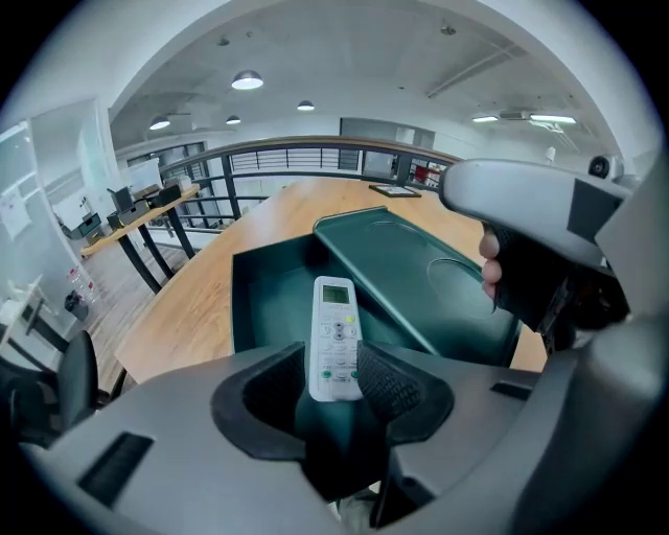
From the camera's point of view, which is nearer: the point at (470, 247) or the point at (254, 307)? the point at (254, 307)
Please identify which of the point at (343, 130) and the point at (221, 191) is nearest the camera. the point at (343, 130)
Find the dark railing. Give the pixel, then the depth in millimetres. (294, 160), 6091 millimeters
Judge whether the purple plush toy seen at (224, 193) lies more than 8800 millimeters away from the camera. not in this picture
Can you see the container? yes
